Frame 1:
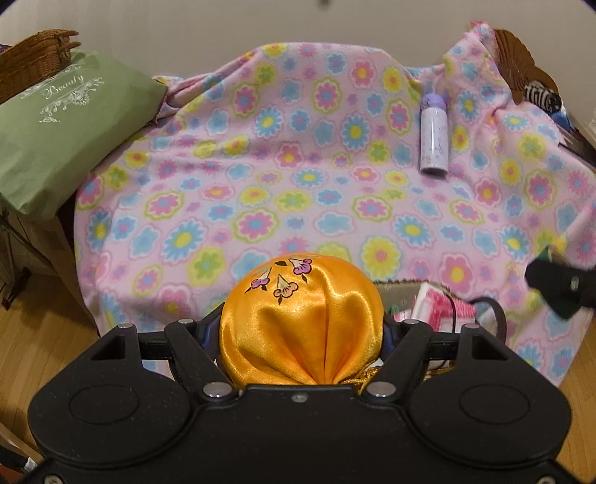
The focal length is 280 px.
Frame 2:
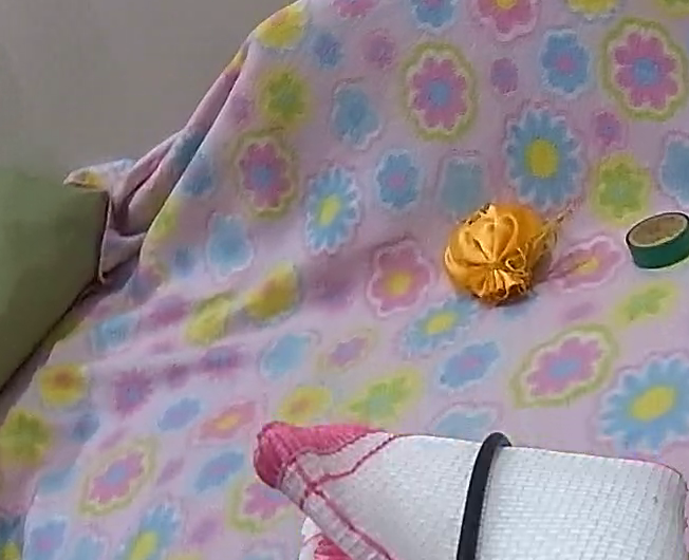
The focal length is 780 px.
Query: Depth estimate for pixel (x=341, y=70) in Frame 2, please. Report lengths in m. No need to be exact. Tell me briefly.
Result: 0.67 m from the camera.
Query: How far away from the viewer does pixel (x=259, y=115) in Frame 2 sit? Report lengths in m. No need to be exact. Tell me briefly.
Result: Looks like 0.70 m.
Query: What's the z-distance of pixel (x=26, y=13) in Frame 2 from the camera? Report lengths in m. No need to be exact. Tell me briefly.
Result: 0.78 m.
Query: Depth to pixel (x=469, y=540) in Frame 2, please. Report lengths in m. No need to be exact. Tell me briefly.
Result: It's about 0.10 m away.
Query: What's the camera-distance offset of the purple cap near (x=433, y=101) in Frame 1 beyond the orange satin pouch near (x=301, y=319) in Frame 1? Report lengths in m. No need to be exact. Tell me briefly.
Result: 0.41 m farther.
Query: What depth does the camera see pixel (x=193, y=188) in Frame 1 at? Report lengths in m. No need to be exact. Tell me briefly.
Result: The camera is 0.47 m from pixel (x=193, y=188) in Frame 1.
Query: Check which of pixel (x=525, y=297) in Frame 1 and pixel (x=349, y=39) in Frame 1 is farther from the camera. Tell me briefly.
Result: Probably pixel (x=349, y=39) in Frame 1.
